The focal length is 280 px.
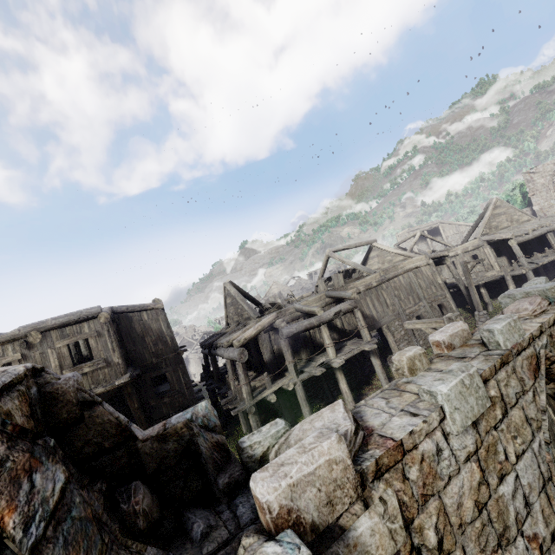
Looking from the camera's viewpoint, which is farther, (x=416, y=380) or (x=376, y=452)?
(x=416, y=380)

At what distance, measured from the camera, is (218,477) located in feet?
7.02

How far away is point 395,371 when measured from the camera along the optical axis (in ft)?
10.7

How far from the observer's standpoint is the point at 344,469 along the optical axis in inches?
73.4

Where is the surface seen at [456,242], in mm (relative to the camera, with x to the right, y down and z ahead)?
(30451, -5972, 47188)

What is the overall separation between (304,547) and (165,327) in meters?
14.1

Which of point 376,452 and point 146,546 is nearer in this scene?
point 146,546

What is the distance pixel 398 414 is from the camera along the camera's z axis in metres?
2.49

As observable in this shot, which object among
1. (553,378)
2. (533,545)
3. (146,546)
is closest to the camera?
(146,546)

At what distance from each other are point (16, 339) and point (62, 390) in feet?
37.9

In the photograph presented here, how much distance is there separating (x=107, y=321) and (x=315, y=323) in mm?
9183

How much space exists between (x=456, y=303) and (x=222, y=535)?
3135 centimetres

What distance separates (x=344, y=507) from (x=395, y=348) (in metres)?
17.8

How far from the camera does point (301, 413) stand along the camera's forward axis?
14711 millimetres

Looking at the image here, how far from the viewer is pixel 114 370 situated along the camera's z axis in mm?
11008

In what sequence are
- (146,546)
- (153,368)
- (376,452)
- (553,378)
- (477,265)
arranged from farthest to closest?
1. (477,265)
2. (153,368)
3. (553,378)
4. (376,452)
5. (146,546)

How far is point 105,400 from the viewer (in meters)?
11.0

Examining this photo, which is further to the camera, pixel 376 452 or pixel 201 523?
pixel 376 452

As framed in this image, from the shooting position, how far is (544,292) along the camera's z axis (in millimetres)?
4180

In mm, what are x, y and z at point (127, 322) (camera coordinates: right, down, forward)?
(-7387, 2193, 13625)

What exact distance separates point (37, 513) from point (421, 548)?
246 centimetres

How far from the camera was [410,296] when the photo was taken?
63.9 ft

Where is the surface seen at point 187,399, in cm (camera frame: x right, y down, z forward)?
(-453, 615, 1401)
